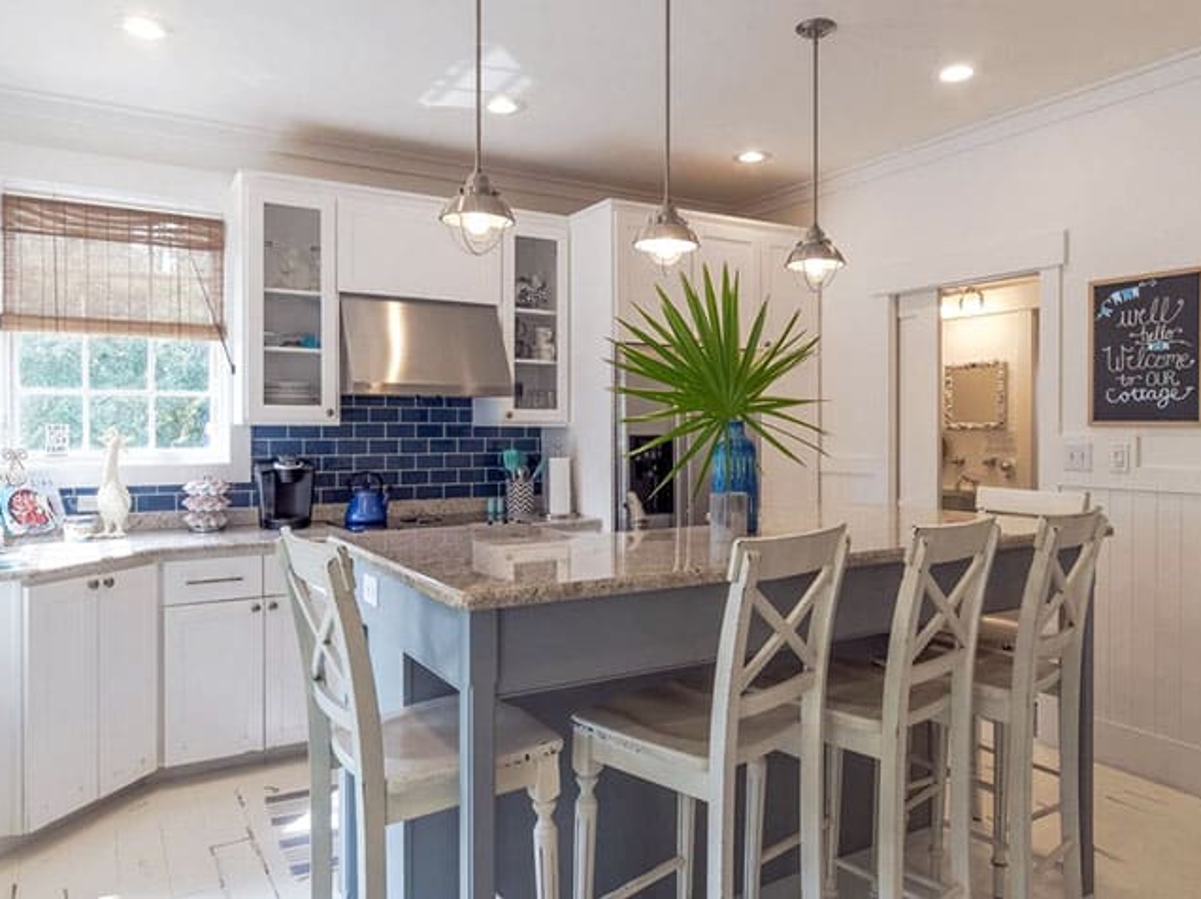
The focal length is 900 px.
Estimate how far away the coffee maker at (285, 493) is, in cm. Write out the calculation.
Opposite edges: (285, 457), (285, 527)
Physical size ≈ 31.3 cm
Apparent size = 527 − 457 = 70 px
Distance from the camera = focal length × physical size ÷ apparent size = 900 × 31.3 ÷ 70 = 402.4 cm
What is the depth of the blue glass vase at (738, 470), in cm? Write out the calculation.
Opposite edges: (746, 427), (746, 530)
Physical size ≈ 26.9 cm
Apparent size = 530 − 427 = 103 px
Distance from the camera = focal length × physical size ÷ apparent size = 900 × 26.9 ÷ 103 = 235.0 cm
